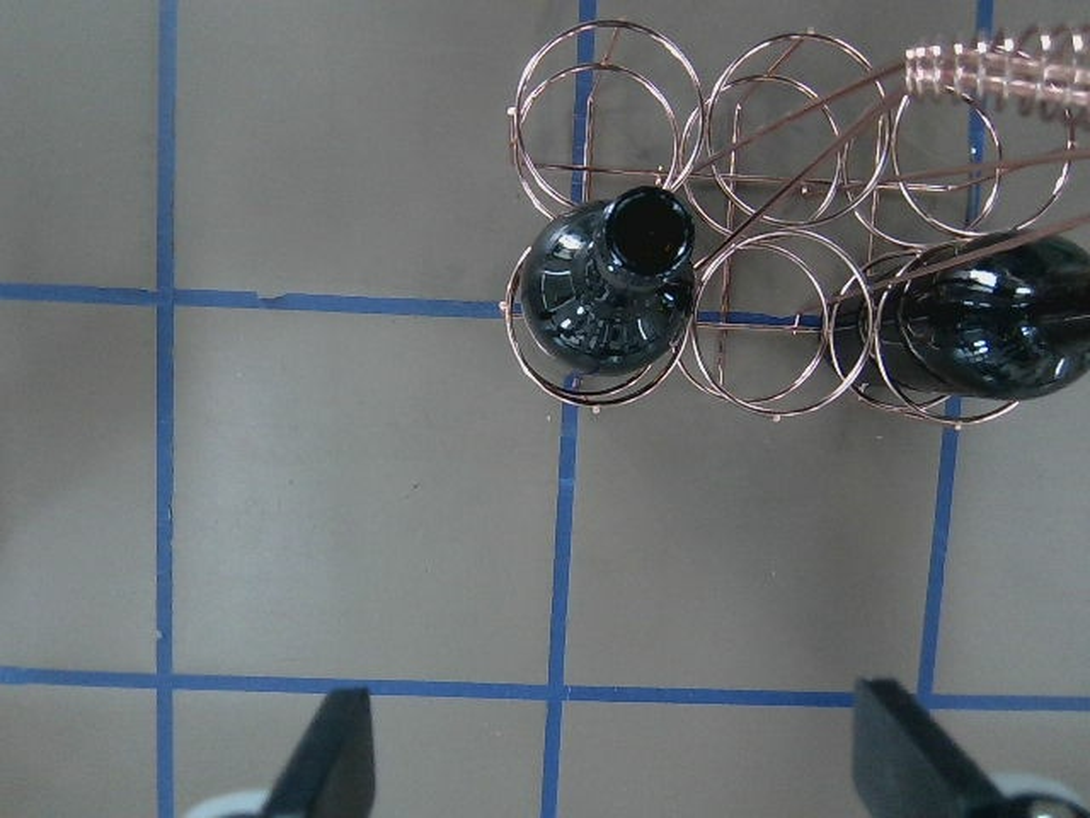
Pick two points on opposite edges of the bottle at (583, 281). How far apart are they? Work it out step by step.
Real span ≈ 6.8 cm
Edge pixels: (522, 281), (692, 281)
Span in pixels = 692 − 522 = 170 px
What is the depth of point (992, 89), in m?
0.159
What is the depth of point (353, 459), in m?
0.481
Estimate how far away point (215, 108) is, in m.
0.458
